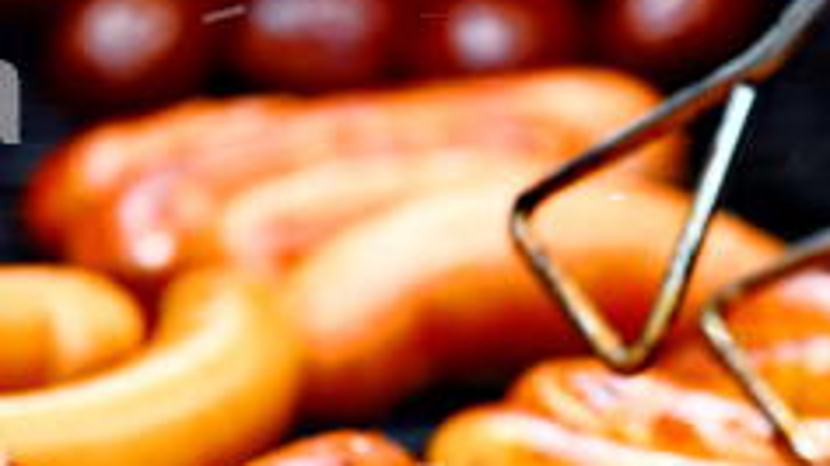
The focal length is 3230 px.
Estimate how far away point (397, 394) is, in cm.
61.2
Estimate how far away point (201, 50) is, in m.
0.704
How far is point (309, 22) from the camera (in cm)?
70.3
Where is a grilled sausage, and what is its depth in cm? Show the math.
Position in the image: (264, 141)
Endpoints: (26, 211), (649, 92)
Apparent size = √((649 - 26)² + (211 - 92)²) = 634 px
Real size ≈ 12.9 cm
Depth = focal length × real size / apparent size = 3230 × 12.9 / 634 = 65.7 cm
